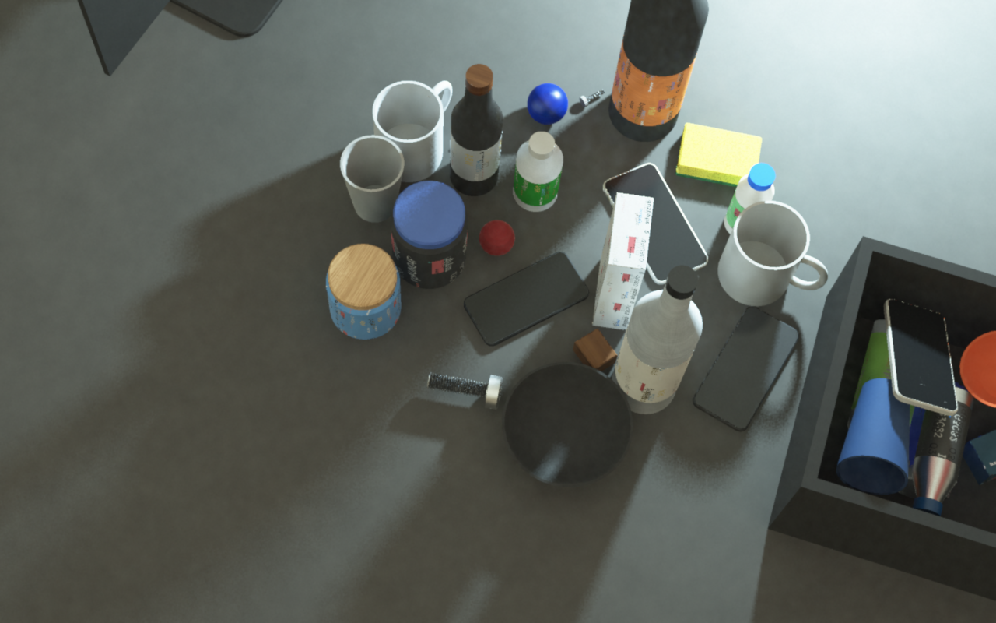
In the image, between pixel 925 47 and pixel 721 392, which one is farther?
pixel 925 47

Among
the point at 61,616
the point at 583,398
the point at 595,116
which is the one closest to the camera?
the point at 61,616

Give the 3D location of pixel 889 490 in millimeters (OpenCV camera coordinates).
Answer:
(414, 189, 1624)

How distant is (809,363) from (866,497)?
269 millimetres

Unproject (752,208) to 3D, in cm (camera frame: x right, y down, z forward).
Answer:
(29.4, -11.9, 177.2)

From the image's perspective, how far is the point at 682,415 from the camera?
1.779 meters

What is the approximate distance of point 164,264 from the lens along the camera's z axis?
5.990 ft

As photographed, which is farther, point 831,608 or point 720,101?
point 720,101

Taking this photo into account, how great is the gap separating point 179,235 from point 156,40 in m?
0.276

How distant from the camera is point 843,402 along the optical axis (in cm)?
179.0

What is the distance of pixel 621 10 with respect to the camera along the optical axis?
198.9 centimetres

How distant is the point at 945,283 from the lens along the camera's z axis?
1695 millimetres

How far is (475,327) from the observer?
1811 millimetres

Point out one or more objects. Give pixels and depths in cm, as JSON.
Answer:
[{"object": "mug", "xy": [769, 246], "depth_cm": 186.3}, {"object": "bolt", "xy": [469, 388], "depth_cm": 175.3}]

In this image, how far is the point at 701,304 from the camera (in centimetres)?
183.4

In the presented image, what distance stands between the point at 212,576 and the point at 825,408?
688 mm

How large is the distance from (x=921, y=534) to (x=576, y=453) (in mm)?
391

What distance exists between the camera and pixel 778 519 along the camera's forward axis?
1.691 m
